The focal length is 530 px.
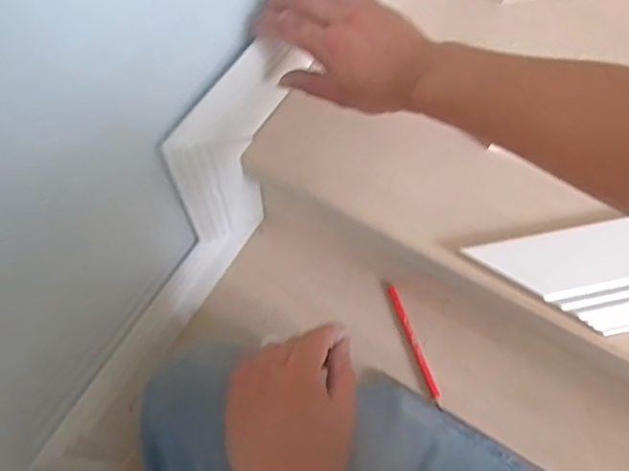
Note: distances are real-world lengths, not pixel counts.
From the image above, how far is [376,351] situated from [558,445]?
0.223 m

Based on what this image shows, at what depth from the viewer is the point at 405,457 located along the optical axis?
0.425 metres

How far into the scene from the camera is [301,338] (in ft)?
1.371

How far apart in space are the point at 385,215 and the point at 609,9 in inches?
14.82

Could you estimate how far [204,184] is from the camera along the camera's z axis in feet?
1.653

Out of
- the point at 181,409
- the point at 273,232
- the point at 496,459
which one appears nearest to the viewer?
the point at 181,409

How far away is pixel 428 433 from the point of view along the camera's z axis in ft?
1.439

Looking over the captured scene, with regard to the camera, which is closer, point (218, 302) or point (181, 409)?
point (181, 409)

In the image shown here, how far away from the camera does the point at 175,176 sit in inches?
17.87

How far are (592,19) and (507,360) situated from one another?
407 mm

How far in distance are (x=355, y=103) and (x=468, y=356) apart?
0.336 meters

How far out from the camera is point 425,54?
0.412m

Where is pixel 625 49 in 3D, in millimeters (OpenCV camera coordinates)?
(356, -214, 612)

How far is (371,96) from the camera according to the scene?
442 millimetres

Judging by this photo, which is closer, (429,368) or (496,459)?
(496,459)

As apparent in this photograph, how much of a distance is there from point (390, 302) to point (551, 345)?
0.639 ft

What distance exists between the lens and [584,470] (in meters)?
0.582

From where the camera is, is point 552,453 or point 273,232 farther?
point 273,232

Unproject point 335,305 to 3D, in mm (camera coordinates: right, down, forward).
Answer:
(25, 86, 655)

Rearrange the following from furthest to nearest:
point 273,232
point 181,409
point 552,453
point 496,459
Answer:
1. point 273,232
2. point 552,453
3. point 496,459
4. point 181,409

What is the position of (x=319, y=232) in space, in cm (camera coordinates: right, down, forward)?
(0.7, -0.4, 67.8)

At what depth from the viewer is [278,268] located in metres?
0.674

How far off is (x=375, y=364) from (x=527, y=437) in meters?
0.184
